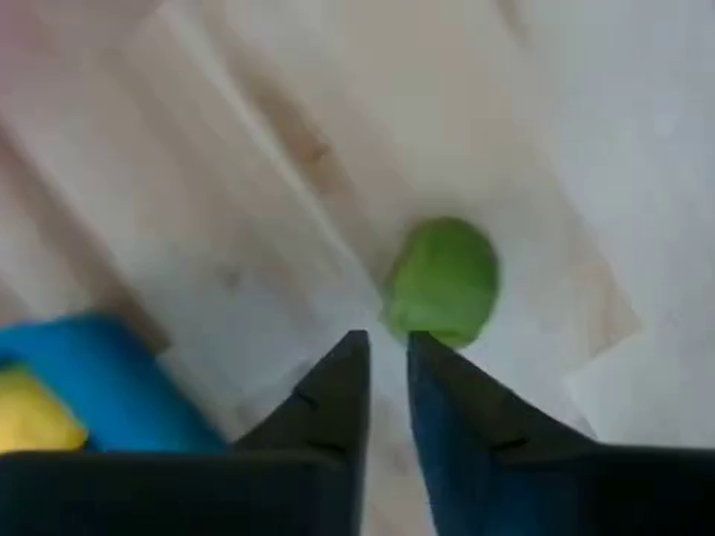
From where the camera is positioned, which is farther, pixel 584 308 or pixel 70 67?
pixel 584 308

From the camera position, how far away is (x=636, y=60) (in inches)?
7.79

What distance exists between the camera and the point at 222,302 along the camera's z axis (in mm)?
209

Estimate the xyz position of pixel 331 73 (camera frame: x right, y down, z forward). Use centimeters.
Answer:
(-1.1, -7.8, 19.4)

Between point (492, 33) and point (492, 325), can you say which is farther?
point (492, 325)

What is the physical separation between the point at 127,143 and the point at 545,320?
19.4cm

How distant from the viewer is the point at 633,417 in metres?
0.23

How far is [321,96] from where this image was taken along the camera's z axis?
195mm

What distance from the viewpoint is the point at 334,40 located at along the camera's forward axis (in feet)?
0.63

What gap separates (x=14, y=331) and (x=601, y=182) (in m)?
0.23

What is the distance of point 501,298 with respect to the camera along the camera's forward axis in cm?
21.4

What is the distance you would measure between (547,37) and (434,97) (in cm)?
5.1

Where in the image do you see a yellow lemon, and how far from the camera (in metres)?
(2, 422), 0.158 metres

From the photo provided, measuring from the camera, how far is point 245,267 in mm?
206

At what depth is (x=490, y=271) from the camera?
0.18 metres

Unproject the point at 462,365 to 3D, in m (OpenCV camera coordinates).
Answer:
(0.018, 0.017, 0.085)

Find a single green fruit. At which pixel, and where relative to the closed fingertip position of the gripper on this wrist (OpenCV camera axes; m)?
(443,280), offset (0.022, -0.016, 0.063)

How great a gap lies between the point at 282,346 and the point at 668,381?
17.9 centimetres
